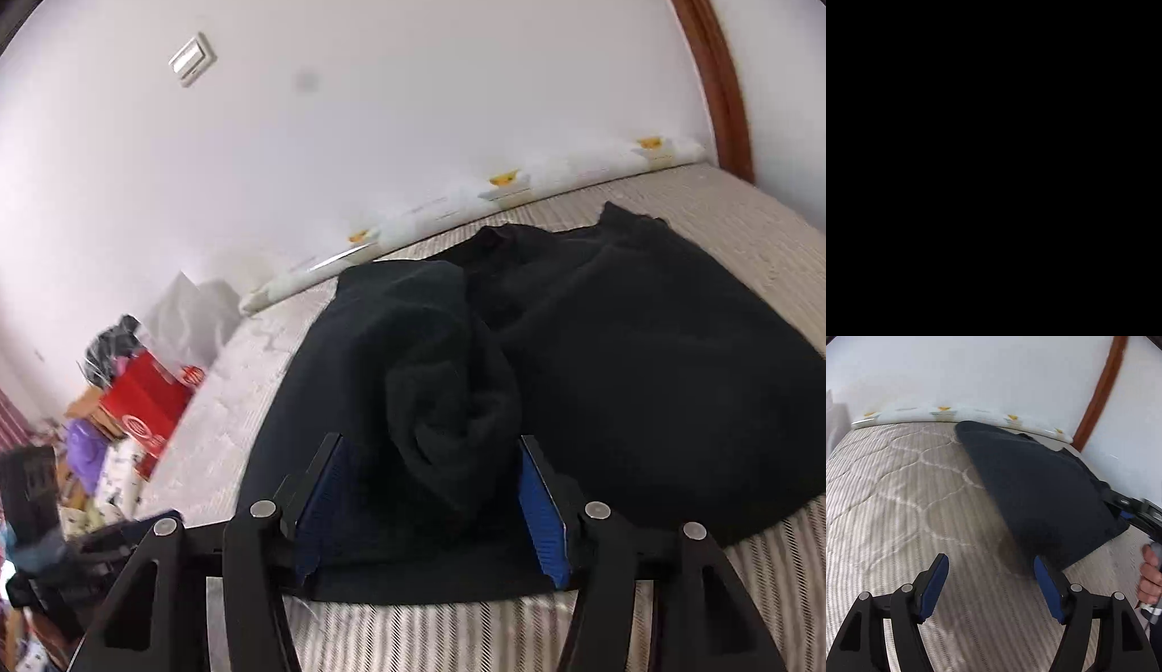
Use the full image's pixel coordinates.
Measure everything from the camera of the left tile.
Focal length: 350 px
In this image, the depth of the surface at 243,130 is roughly 47.9 centimetres.
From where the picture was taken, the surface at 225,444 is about 31.4 centimetres away.
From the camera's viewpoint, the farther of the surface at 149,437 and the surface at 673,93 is the surface at 149,437.
